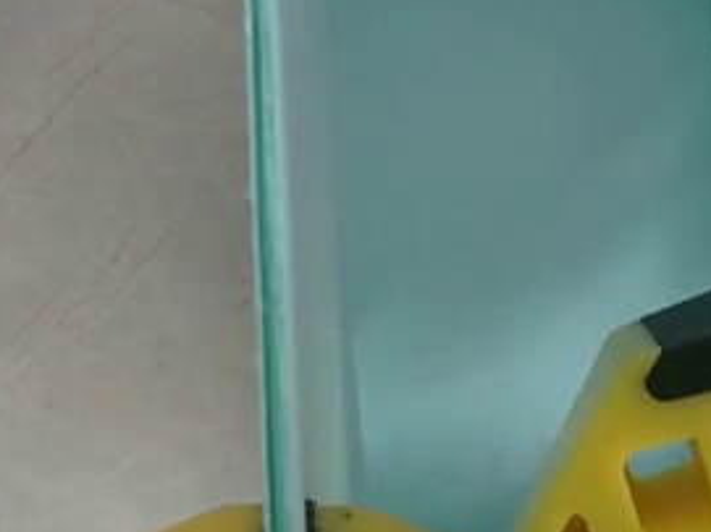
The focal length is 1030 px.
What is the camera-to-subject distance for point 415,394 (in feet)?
0.788

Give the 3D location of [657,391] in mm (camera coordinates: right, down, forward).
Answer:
(34, 14, 121)

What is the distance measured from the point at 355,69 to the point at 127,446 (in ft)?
0.327

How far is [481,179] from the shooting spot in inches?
9.75

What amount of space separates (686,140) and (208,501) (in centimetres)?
14.4

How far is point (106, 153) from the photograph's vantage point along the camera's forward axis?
227mm

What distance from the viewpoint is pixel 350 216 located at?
23.9 centimetres

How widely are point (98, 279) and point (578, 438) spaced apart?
0.428 feet

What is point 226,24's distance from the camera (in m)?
0.236

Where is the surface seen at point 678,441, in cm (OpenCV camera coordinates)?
(3.7, 2.0, 12.2)

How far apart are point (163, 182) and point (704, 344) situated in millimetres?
142

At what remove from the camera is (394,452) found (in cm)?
23.7

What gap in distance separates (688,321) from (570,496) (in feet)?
0.083

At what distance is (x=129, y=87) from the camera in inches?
9.03

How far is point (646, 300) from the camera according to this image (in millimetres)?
255

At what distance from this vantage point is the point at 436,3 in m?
0.245

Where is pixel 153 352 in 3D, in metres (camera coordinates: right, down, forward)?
(-0.045, 0.019, 0.228)
